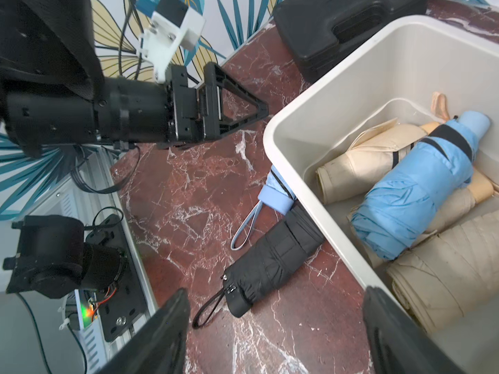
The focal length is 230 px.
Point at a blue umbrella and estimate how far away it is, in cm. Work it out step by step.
Pixel: (416, 191)
Edges: (365, 244), (486, 116)
Span in pixels = sqrt((486 - 365)^2 + (244 - 116)^2) = 176 px
Real span: about 17.2 cm
Distance from the camera = focal length * real span / span in pixels = 230 * 17.2 / 176 = 22.5 cm
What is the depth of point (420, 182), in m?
0.228
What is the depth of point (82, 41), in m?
0.158
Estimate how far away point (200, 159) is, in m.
0.464
